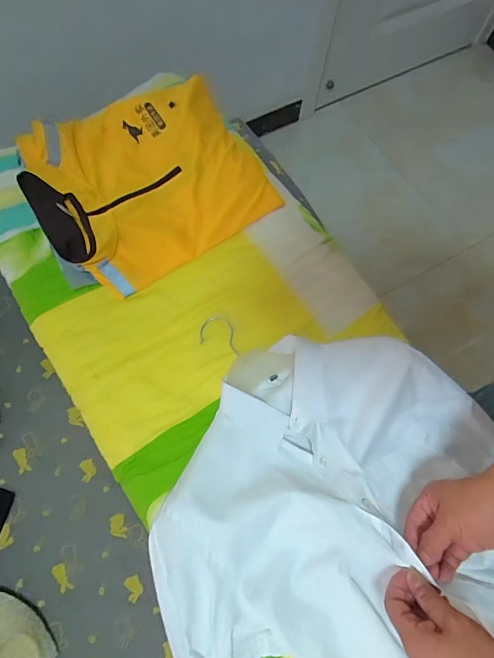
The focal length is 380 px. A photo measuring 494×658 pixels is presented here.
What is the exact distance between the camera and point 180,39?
48.14 inches

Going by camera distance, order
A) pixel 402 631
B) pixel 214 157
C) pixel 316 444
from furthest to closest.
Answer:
pixel 214 157, pixel 316 444, pixel 402 631

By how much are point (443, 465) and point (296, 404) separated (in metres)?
0.21

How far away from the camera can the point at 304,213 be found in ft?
2.23

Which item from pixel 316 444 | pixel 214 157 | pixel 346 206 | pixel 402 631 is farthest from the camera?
pixel 346 206

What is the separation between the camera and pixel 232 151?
0.67 meters

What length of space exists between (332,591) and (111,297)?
510 millimetres

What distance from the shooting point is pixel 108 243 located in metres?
0.60

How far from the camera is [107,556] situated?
0.57 meters

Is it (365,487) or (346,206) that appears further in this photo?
(346,206)

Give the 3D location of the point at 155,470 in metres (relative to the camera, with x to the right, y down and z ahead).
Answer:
(-0.129, 0.200, 0.540)

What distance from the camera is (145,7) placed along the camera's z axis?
1.14m

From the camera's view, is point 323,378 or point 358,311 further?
point 358,311

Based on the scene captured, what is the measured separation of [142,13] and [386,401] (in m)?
1.34

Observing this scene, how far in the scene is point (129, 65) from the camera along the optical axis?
1422 mm

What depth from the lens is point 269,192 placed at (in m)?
0.68

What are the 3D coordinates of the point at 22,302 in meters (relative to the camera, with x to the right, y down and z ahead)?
(-0.363, -0.042, 0.622)

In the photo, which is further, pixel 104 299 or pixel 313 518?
pixel 104 299

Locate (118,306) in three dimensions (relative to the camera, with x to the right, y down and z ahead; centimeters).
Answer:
(-20.5, -3.7, 61.5)

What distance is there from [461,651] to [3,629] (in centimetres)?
56.7

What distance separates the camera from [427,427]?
0.53 m

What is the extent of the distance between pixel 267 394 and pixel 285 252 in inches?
9.04

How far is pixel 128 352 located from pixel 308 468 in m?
0.31
